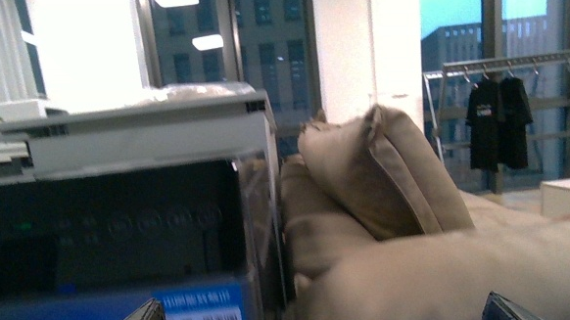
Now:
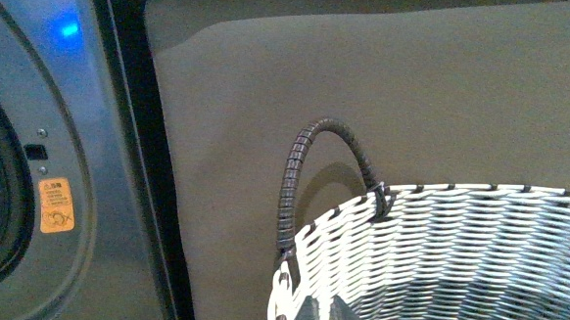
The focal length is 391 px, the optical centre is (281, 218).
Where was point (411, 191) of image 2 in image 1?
out of view
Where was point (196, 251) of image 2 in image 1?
out of view
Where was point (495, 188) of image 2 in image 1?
out of view
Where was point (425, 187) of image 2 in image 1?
out of view
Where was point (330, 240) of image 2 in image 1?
out of view
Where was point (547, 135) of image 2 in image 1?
out of view
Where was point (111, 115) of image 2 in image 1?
out of view
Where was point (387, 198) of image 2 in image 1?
out of view
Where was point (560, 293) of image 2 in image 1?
out of view
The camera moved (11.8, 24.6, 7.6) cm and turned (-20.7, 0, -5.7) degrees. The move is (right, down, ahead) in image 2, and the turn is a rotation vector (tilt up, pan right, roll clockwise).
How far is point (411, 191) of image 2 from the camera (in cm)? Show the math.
Match in image 1: out of view, so can't triangulate
Estimated depth ~ 37.2 cm
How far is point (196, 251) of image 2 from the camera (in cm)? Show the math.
Match in image 1: out of view, so can't triangulate
Estimated depth ~ 44.2 cm
